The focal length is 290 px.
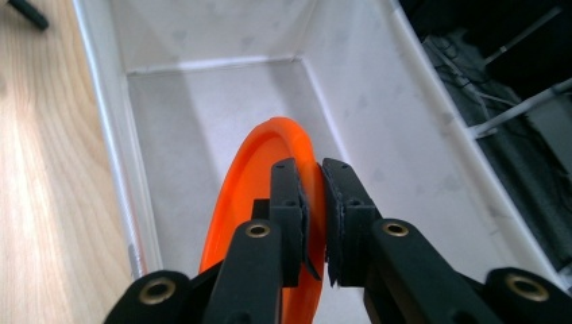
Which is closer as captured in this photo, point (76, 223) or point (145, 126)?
point (76, 223)

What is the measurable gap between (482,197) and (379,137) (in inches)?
5.25

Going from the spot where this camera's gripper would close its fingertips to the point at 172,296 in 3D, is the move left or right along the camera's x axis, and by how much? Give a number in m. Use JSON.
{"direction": "left", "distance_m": 0.030}

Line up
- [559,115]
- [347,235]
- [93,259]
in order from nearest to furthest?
1. [347,235]
2. [93,259]
3. [559,115]

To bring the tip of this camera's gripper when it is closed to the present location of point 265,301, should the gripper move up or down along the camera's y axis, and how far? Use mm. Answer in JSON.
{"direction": "down", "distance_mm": 18}

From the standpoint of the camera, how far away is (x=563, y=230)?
1.484 meters

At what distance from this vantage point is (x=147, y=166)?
1.131 feet

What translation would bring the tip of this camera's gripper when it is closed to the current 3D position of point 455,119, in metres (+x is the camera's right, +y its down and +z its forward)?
(0.144, -0.045, 0.151)

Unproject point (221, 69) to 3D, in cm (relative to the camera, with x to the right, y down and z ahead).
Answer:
(-9.1, -13.2, 41.9)

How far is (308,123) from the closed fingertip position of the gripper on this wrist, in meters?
0.324

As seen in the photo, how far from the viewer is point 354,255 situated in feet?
0.256

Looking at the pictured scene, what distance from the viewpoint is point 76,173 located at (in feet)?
1.051

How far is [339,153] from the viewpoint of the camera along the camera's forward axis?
427 mm

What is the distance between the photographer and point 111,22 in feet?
1.005

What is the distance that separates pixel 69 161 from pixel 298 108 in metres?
0.292

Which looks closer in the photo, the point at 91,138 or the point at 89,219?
the point at 89,219

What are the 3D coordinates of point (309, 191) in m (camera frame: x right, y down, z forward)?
(0.008, 0.010, 0.099)

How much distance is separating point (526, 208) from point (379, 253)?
1.869 m

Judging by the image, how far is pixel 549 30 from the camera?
1.364 m

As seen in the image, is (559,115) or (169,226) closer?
(169,226)

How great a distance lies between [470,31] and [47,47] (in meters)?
1.989

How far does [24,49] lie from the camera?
355mm

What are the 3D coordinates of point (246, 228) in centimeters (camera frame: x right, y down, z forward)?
(-1.0, 1.6, 7.2)

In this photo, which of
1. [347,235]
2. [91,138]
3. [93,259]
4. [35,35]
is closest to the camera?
[347,235]

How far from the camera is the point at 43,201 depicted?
0.302 meters

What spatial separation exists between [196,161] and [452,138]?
282mm

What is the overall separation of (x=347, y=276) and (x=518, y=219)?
23.2cm
